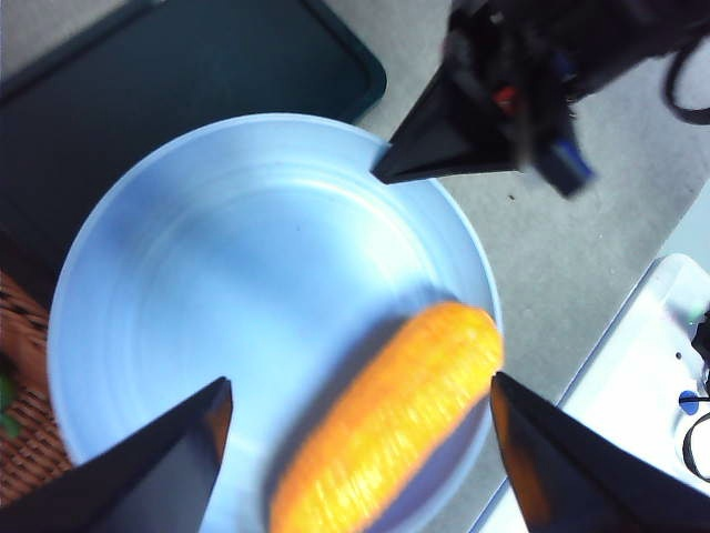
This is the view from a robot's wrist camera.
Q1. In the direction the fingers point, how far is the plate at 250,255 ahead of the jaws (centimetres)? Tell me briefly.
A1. Approx. 12.6 cm.

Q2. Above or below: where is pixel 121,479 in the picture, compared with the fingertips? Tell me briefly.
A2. Pixel 121,479 appears below the fingertips in the picture.

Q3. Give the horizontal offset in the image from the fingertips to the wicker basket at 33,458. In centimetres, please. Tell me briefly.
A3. Best guess: 18.3 cm left.

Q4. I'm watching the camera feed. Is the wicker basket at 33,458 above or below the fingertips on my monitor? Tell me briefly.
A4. In the picture, the wicker basket at 33,458 is below the fingertips.

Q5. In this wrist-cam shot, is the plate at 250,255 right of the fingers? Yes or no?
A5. no

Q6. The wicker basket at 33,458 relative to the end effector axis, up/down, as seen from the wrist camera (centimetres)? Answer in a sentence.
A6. That's 12.5 cm down, gripper frame.

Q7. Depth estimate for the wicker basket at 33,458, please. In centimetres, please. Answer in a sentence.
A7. It's 27.8 cm away.

